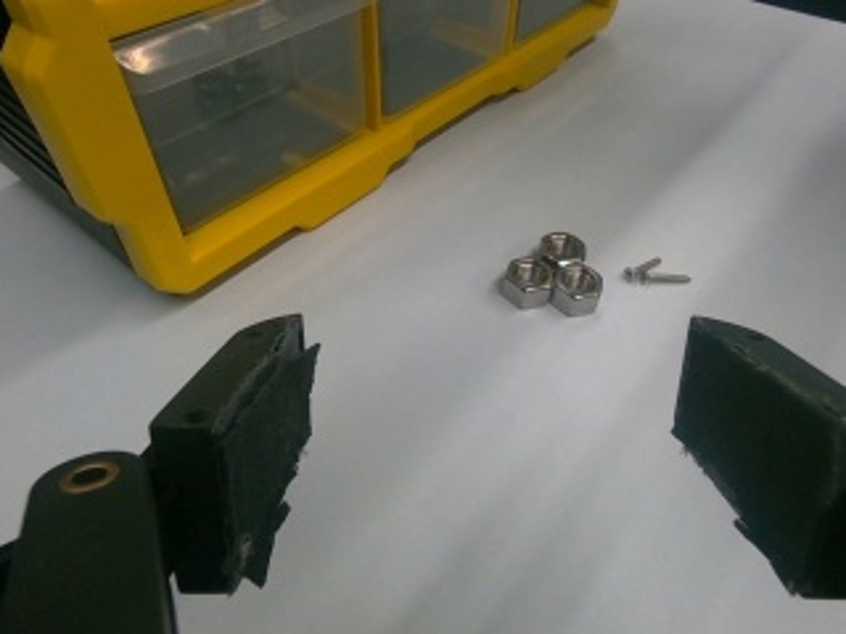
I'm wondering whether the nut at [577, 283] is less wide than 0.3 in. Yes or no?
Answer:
No.
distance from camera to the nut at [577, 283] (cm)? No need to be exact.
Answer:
26
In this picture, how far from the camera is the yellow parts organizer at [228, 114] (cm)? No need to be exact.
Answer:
23
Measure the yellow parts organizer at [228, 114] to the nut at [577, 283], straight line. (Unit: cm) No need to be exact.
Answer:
16
